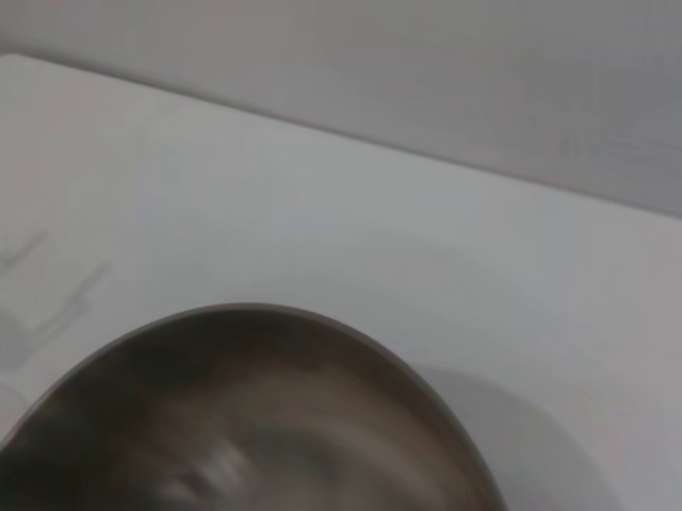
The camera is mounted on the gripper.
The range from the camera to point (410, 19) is 33.6cm.
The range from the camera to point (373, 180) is 40.6cm.
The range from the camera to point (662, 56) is 29.2cm.
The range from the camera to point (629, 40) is 29.2cm.
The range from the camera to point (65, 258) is 41.2cm.
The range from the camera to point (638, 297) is 33.1cm.
